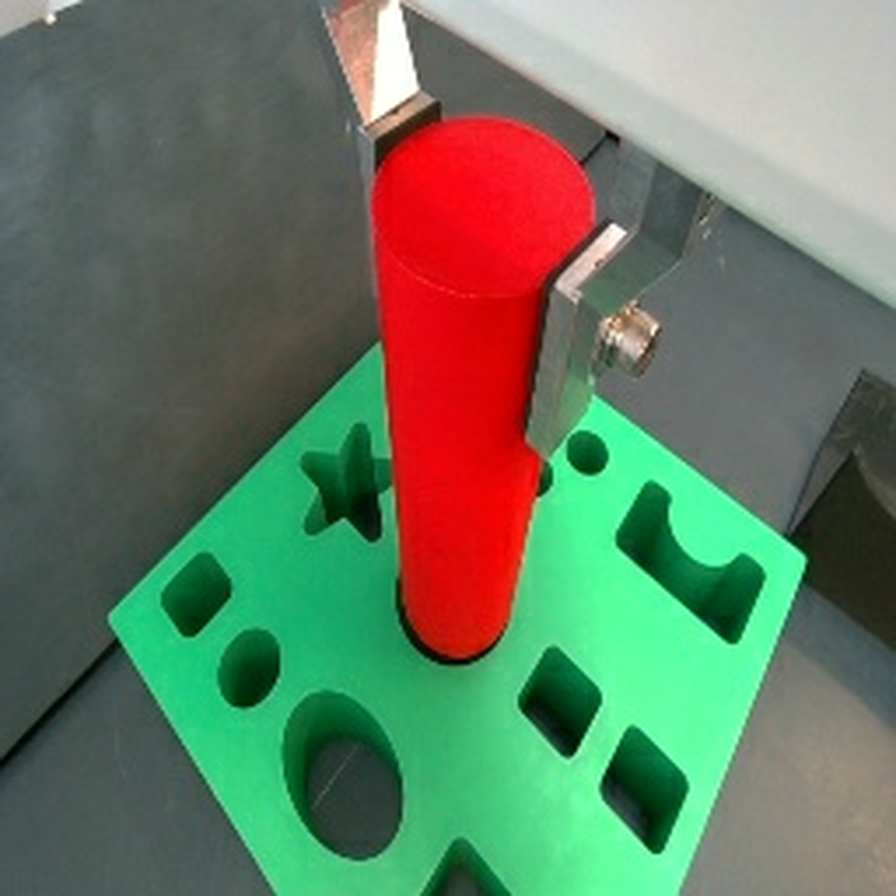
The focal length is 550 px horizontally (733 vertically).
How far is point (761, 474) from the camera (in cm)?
33.9
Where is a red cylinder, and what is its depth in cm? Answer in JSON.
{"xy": [470, 215], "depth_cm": 11.9}
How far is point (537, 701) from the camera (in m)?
0.27
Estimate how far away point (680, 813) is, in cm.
20.4
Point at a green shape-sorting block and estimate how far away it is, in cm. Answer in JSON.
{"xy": [593, 747], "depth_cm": 21.5}
